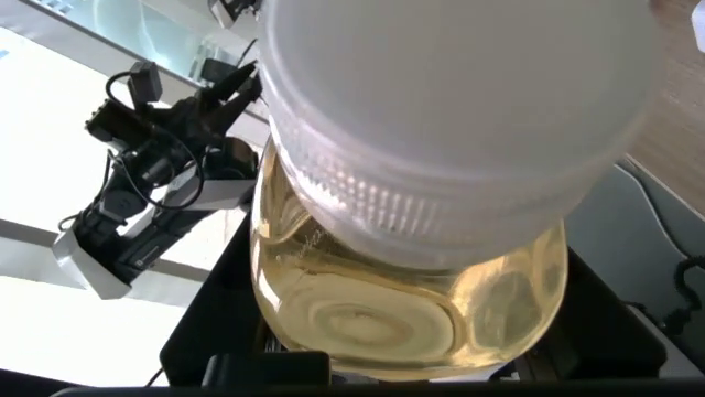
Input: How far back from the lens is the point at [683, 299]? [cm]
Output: 80.5 centimeters
